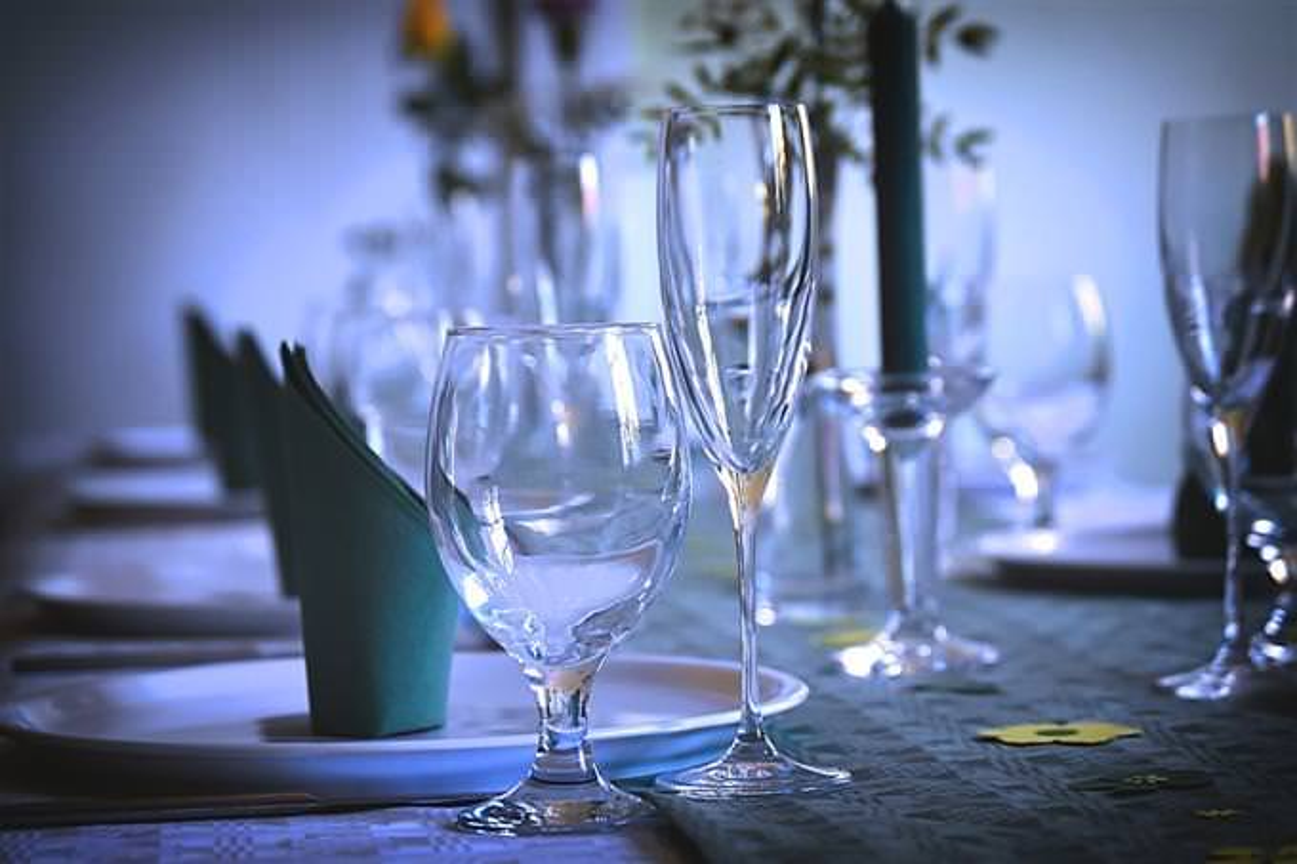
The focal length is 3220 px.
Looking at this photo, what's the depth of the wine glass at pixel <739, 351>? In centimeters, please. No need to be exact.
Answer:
120 centimeters.
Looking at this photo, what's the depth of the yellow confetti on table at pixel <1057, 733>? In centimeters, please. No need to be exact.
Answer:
126 centimeters.
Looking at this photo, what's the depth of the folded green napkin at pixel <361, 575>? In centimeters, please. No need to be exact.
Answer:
124 centimeters.
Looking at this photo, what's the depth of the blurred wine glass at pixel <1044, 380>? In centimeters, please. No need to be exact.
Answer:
192 centimeters.
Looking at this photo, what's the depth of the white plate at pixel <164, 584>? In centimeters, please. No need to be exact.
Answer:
174 centimeters.
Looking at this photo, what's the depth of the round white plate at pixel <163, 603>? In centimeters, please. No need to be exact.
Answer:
159 centimeters.
